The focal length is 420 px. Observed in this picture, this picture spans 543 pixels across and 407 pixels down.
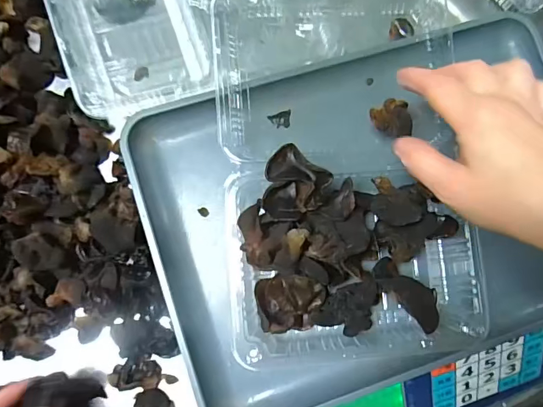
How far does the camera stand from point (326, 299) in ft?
0.947

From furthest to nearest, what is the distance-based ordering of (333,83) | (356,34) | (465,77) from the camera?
1. (356,34)
2. (333,83)
3. (465,77)

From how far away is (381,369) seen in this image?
29.4 cm

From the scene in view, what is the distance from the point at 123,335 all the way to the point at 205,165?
7.64 inches

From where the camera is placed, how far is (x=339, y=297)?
0.913 ft

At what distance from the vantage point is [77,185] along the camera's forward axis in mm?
419

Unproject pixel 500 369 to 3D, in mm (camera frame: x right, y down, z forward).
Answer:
(207, 151, 349)

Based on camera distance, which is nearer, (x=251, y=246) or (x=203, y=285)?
(x=251, y=246)

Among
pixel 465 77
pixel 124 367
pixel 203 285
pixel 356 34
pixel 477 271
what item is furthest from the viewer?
pixel 356 34

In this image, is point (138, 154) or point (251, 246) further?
point (138, 154)

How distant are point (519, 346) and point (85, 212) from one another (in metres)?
0.429

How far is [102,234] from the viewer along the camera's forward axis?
16.82 inches

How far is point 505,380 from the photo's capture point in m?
0.358

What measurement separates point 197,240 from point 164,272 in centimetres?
3.2

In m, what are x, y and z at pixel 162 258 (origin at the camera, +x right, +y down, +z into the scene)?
(-0.074, 0.039, 0.302)

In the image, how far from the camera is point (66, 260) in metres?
0.415

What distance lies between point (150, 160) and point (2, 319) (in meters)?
0.225

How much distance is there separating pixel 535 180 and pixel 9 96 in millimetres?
460

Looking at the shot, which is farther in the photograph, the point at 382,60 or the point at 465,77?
the point at 382,60

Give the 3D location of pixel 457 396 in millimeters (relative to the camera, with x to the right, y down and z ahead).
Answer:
(170, 177, 357)

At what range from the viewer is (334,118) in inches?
13.12

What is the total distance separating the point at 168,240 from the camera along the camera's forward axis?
30.7 centimetres

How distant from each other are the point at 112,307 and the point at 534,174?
0.360 meters
